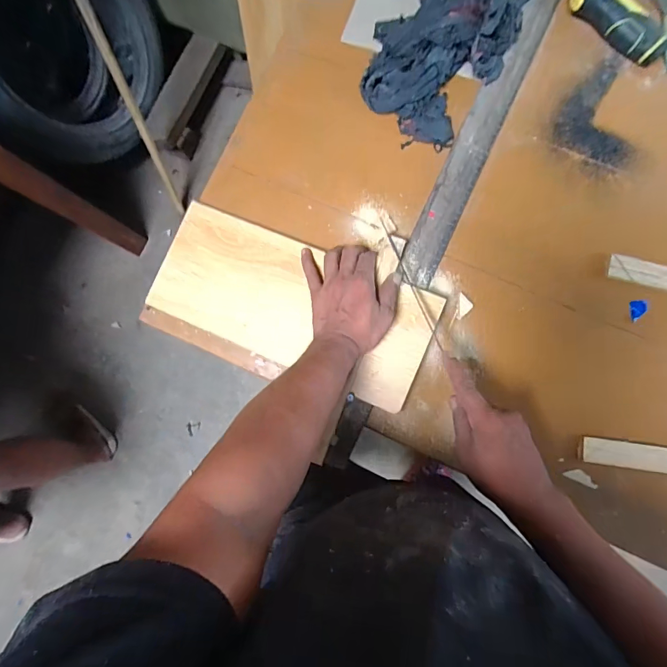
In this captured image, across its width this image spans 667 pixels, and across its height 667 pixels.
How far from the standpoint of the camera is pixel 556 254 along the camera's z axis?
1.726 feet

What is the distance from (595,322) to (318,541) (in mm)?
443

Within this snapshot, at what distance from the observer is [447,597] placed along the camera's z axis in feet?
0.78

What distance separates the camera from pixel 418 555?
272 mm

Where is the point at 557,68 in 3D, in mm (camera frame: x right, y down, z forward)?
(303, -360, 557)

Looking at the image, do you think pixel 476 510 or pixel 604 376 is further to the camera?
pixel 604 376

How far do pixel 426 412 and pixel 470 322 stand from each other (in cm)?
13.3

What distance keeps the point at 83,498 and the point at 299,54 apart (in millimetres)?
1423

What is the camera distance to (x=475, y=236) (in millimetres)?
542

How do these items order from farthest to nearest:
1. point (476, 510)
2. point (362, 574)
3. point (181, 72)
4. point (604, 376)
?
point (181, 72), point (604, 376), point (476, 510), point (362, 574)

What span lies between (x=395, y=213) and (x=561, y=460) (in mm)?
383

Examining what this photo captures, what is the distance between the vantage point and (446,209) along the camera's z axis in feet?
1.77

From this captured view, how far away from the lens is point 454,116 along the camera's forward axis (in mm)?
563

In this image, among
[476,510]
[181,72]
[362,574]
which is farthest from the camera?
[181,72]

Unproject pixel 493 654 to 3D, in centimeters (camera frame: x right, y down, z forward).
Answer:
(8.4, 16.8, 21.5)

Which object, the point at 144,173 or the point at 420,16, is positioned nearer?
the point at 420,16

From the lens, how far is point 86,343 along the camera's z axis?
1416 mm

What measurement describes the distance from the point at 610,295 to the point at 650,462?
20.8 cm

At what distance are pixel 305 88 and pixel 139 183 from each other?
1023mm

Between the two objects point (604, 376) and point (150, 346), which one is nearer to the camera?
point (604, 376)

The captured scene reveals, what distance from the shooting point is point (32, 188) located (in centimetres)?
100.4

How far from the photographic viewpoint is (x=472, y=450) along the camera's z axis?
410 millimetres

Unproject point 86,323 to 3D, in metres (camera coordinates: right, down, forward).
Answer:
(-0.856, -0.036, 1.425)
